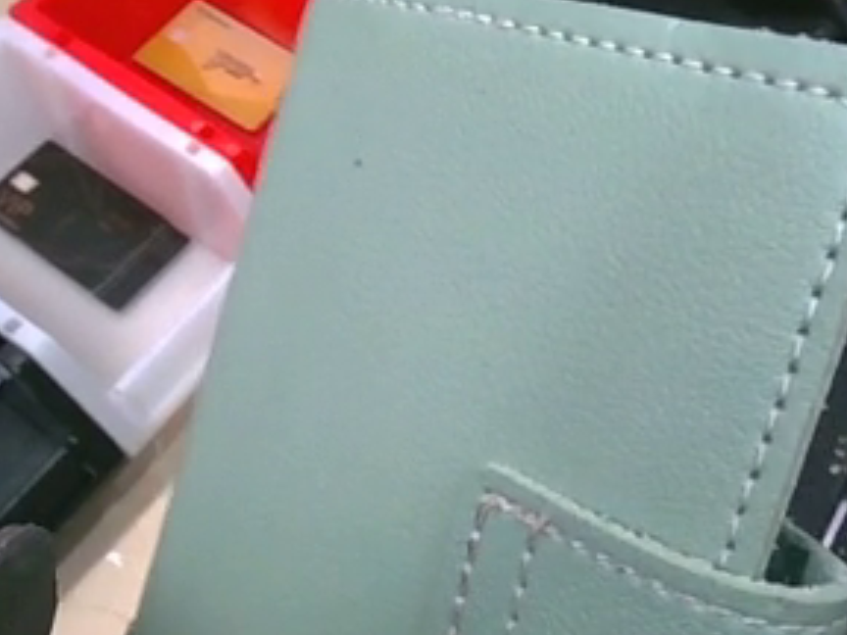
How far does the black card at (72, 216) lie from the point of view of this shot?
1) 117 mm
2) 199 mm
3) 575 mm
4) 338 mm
3) 575 mm
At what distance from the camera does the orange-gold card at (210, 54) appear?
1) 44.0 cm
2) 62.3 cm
2) 62.3 cm
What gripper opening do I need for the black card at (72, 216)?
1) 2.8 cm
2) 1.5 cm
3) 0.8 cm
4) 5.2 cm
4) 5.2 cm
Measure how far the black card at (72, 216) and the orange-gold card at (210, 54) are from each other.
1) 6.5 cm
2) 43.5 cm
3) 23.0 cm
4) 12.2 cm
4) 12.2 cm
